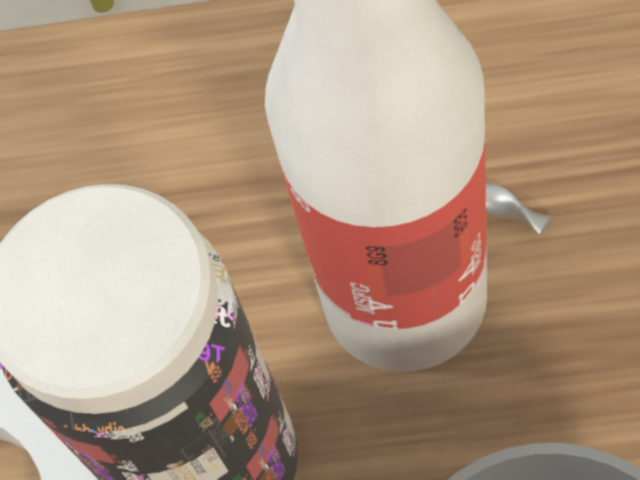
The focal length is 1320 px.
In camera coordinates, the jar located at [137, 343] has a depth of 31.9 cm.
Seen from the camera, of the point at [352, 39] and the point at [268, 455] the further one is the point at [268, 455].
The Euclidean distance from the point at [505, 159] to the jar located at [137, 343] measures 22.4 cm.
